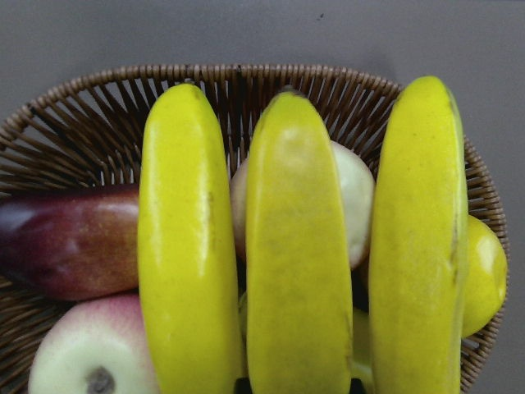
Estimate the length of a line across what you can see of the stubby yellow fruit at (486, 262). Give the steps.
True span ≈ 4.9 cm
Edges: (483, 326), (488, 227)
Span in pixels = √((488 - 483)² + (326 - 227)²) = 99 px
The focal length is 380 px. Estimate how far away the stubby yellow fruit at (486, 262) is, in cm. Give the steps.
Depth = focal length · true span / span in pixels = 380 · 4.9 / 99 = 18.8 cm
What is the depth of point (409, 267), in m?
0.150
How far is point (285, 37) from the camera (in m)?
0.244
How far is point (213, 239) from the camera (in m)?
0.155
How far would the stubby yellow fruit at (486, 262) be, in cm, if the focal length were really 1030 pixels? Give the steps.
Depth = focal length · true span / span in pixels = 1030 · 4.9 / 99 = 51.0 cm
